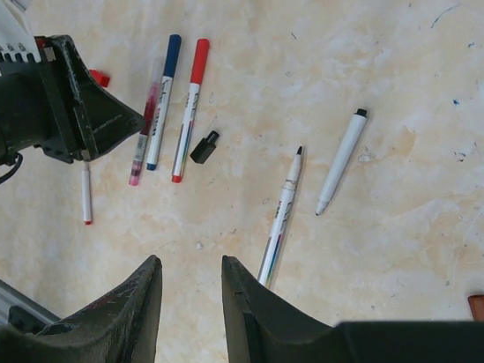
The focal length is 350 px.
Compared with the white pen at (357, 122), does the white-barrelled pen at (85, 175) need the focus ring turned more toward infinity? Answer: yes
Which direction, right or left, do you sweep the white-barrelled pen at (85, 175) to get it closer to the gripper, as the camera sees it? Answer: right
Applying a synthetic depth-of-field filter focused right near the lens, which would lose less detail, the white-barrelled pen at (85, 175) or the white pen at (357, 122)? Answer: the white pen
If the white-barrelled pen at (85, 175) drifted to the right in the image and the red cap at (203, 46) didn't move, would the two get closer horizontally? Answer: yes
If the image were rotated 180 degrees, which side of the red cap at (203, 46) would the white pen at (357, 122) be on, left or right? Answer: left
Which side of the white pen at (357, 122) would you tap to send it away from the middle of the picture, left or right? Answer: left
